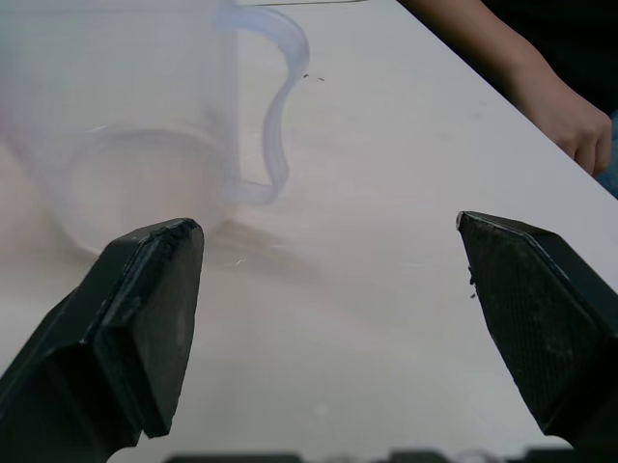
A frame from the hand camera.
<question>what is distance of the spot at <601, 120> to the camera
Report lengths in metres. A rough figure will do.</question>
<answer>0.42 m</answer>
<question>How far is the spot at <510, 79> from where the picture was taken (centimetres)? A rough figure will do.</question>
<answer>44 cm</answer>
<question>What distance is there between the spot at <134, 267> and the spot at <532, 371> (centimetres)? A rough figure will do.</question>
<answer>7 cm</answer>
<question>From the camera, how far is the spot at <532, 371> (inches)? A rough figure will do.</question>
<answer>3 in</answer>
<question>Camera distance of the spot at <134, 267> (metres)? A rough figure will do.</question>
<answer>0.07 m</answer>
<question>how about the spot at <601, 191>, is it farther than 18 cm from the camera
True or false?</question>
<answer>true</answer>
